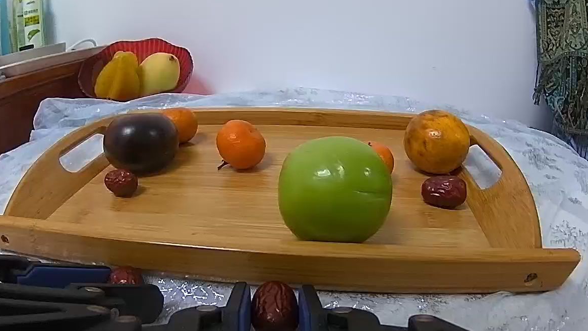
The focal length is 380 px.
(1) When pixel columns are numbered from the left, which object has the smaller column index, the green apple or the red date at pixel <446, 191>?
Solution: the green apple
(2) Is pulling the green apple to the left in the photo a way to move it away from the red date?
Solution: yes
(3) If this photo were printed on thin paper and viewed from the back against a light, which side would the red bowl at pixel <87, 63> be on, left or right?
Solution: right
